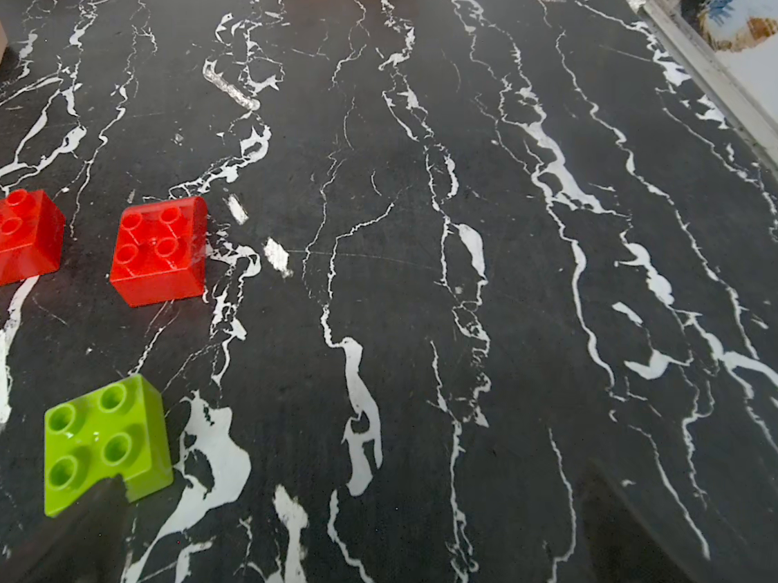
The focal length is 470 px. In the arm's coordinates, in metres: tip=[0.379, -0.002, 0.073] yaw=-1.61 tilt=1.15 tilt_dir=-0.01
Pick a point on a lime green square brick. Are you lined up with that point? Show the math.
Lime green square brick: at (106, 436)
Where the gripper would land, going straight down: (370, 550)
Offset right in the image ≈ -0.081 m
Offset up in the image ≈ 0.025 m
Image right, in the arm's axes = (cos(yaw), sin(yaw)) = (cos(-1.61), sin(-1.61)) = (-0.039, -0.999)
Image up, in the arm's axes = (-sin(yaw), cos(yaw)) = (0.999, -0.039)
Move = offset right × image right + offset up × image up = -0.081 × (-0.039, -0.999) + 0.025 × (0.999, -0.039) = (0.028, 0.080) m
Goal = tip + move = (0.379, -0.002) + (0.028, 0.080) = (0.407, 0.078) m
Length of the move = √(0.028² + 0.080²) = 0.085 m
Lined up (within 0.02 m)? 0.085 ≥ 0.02, so no
